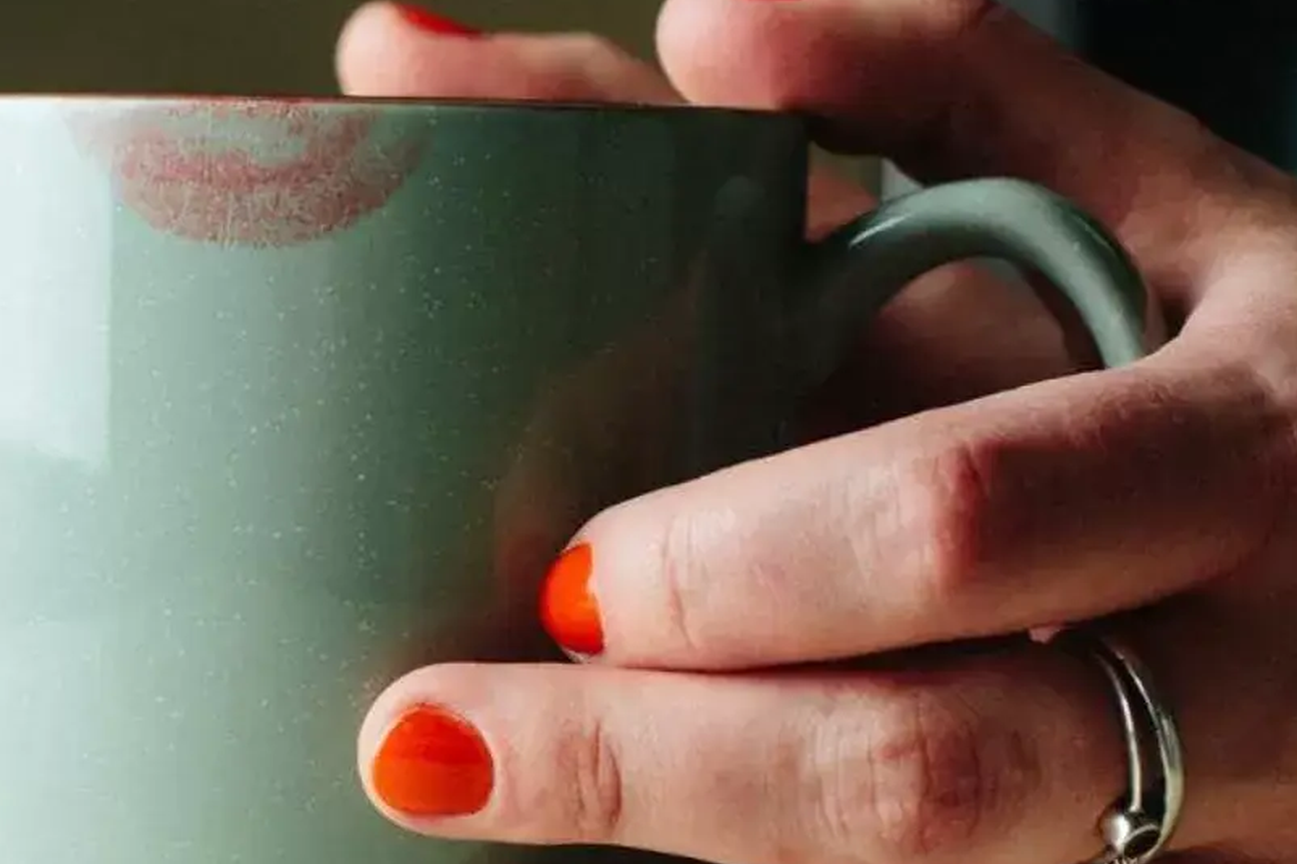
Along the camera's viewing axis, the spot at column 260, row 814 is 56.3 cm out.
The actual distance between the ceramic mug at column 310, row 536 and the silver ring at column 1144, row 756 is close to 8.9 cm.
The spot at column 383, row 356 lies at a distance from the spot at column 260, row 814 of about 5.0 cm.
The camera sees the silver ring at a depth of 55.5 cm.
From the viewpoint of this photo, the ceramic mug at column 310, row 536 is 55.6 cm away.
